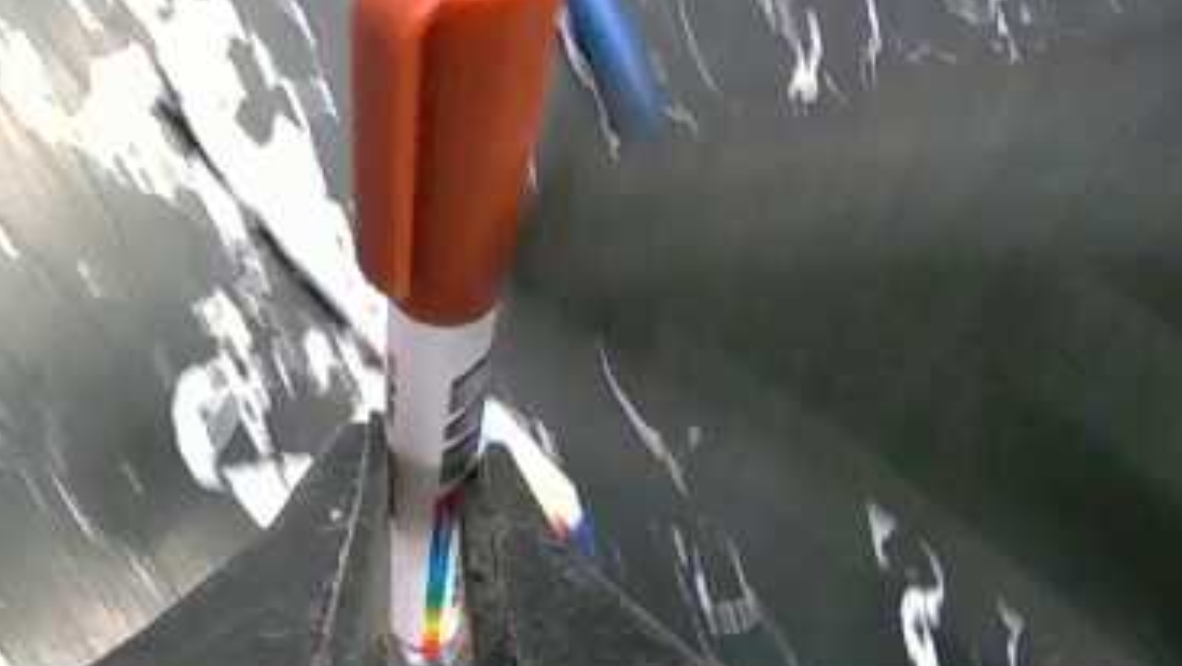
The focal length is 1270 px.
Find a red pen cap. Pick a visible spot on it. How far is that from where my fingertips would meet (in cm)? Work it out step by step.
Where the fingertips would meet: pixel (427, 467), depth ≈ 14.9 cm
Red pen cap: pixel (453, 14), depth ≈ 7.8 cm
Ahead = object depth - fingertip depth = 7.8 - 14.9 = -7.1 cm
Right of the fingertips ≈ 0.2 cm
Down from the fingertips ≈ -3.7 cm
Distance = √(ahead² + right² + down²) = √((-7.1)² + 0.2² + (-3.7)²) = 8.0 cm
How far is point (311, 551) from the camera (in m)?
0.107
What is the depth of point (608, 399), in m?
0.303
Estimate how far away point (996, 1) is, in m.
0.397
